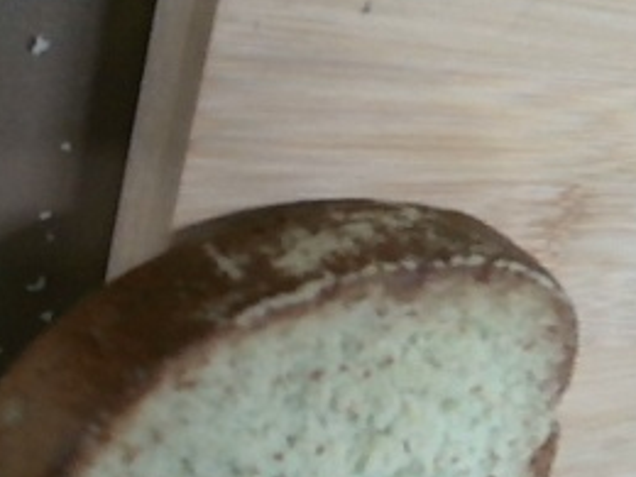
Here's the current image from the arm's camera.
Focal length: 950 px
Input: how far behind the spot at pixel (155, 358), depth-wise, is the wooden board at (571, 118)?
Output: Around 55 mm, I think.
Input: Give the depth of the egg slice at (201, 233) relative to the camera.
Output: I'd need a view that shows the egg slice, and this one doesn't.
